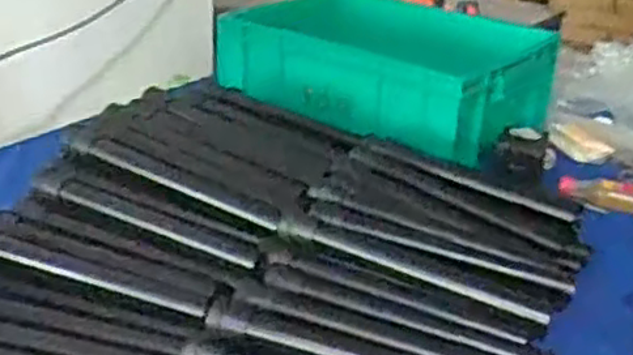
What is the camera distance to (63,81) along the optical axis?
1.48 meters

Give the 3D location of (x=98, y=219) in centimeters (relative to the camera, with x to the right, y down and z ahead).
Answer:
(-20.6, 4.0, 80.0)

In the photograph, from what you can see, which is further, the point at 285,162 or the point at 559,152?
the point at 559,152

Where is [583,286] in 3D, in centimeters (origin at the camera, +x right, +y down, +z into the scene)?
(26.5, 10.8, 84.5)

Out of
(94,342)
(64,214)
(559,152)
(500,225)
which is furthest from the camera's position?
(559,152)

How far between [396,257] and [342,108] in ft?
1.30

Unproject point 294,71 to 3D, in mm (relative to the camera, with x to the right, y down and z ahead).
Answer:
(-30, -147, 1172)

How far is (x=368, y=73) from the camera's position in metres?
1.11

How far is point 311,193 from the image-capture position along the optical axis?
32.95 inches

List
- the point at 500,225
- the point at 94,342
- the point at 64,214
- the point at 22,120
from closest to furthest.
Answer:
the point at 94,342, the point at 64,214, the point at 500,225, the point at 22,120

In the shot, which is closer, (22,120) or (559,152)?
(559,152)

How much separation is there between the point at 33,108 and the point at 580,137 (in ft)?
2.91

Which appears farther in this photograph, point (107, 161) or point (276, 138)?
point (276, 138)

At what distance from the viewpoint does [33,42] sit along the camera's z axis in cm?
141.5

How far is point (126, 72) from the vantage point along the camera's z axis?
1.58 meters

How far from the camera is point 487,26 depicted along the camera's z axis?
4.034ft

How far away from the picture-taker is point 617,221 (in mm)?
944

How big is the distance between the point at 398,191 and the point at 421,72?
21.9 centimetres

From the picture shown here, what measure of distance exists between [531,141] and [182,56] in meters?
0.80

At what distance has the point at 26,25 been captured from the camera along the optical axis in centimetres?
140.3

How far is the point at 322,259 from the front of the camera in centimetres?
76.4

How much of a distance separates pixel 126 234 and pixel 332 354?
0.778ft

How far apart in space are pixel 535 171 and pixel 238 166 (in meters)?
0.42
